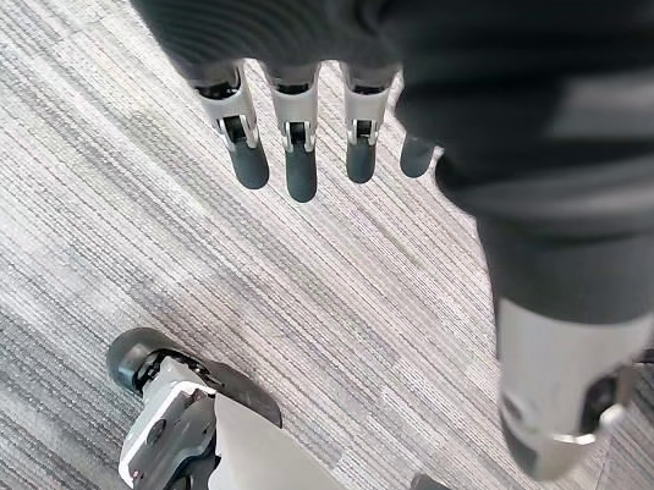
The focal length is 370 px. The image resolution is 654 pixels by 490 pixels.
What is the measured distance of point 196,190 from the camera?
42.9cm

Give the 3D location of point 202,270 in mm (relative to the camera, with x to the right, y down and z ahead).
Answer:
(-141, 29, 415)

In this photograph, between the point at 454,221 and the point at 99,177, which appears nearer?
the point at 99,177

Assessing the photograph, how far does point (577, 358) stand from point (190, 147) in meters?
0.448

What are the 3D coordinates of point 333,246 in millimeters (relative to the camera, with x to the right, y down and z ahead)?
(8, 1, 469)

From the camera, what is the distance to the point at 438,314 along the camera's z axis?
1.638 feet

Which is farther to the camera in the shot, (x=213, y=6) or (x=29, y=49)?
(x=29, y=49)

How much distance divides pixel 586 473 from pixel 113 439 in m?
0.626

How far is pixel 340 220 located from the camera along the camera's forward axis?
479mm

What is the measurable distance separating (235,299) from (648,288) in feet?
1.317

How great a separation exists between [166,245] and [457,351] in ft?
1.295

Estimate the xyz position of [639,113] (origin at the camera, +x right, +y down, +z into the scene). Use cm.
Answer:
(3.6, -1.5, 4.2)

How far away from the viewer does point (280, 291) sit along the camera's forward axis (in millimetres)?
438

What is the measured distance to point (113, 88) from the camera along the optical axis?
0.418m

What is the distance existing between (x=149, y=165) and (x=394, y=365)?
0.379 metres

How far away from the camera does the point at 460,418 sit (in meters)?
0.482

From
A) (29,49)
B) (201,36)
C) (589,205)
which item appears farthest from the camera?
(29,49)

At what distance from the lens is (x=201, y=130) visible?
44.4 cm

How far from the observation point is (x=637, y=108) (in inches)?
1.66

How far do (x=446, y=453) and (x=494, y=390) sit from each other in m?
0.110

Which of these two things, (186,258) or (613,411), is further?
(186,258)

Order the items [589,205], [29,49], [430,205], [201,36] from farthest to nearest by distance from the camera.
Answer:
[430,205] > [29,49] > [201,36] > [589,205]

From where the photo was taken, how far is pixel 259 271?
43.5 centimetres
